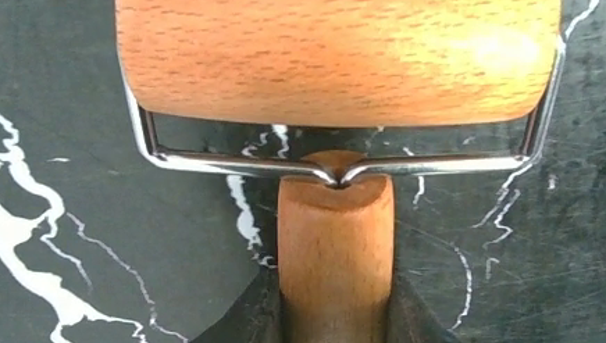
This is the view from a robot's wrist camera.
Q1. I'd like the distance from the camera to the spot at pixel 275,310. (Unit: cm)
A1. Roughly 11.7 cm

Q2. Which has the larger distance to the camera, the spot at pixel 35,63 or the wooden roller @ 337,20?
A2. The spot at pixel 35,63

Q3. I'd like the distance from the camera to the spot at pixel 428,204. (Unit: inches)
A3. Roughly 5.3 in

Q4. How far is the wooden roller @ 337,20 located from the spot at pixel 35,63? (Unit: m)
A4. Roughly 0.063 m

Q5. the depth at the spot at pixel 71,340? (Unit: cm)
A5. Roughly 15.9 cm

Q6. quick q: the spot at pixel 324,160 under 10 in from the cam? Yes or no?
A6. Yes

